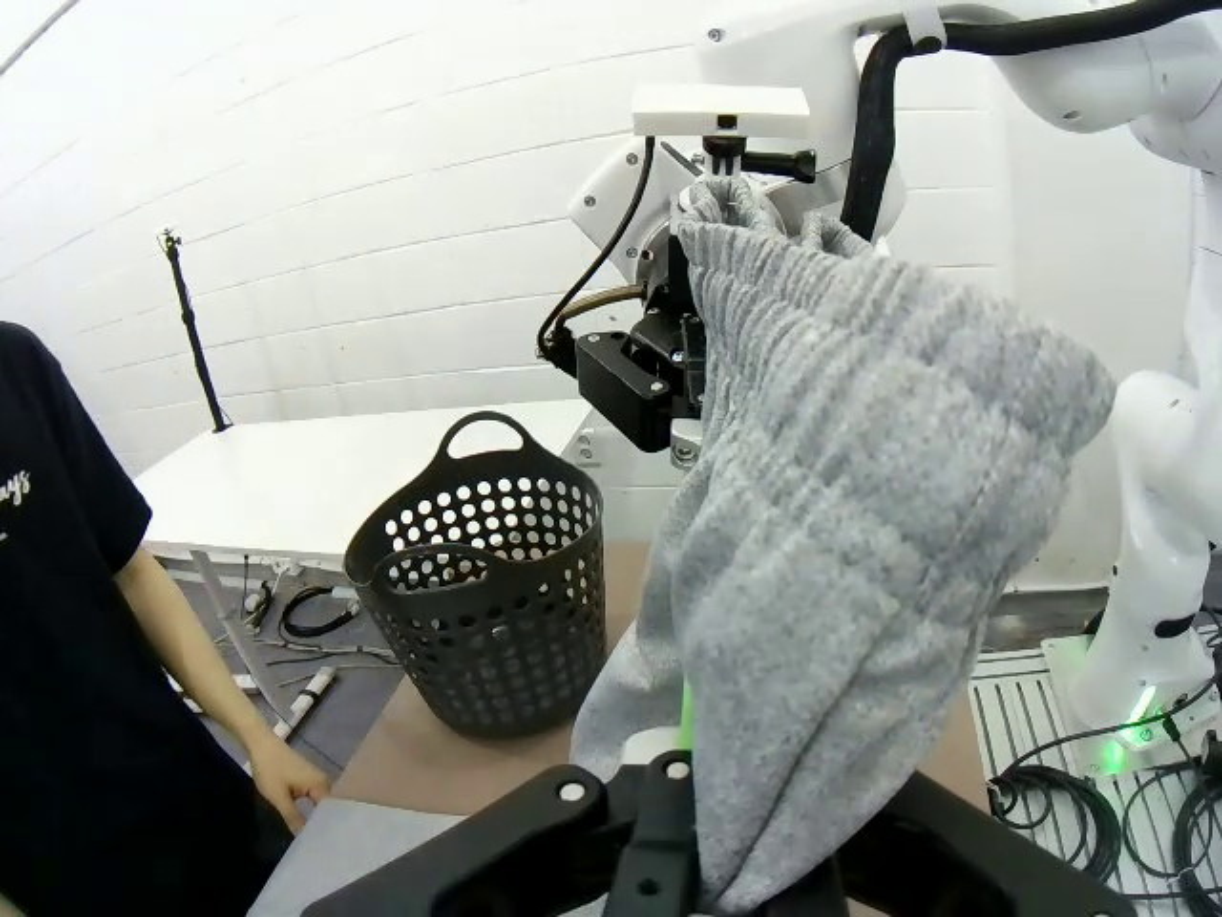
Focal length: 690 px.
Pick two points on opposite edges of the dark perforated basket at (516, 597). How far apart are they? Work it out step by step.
Actual size ~ 24.4 cm
Opposite edges: (412, 679), (593, 482)
Apparent size = sqrt((593 - 412)**2 + (679 - 482)**2) = 268 px
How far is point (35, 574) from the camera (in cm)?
38.1
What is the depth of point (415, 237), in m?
1.74
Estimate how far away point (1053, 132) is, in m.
1.27
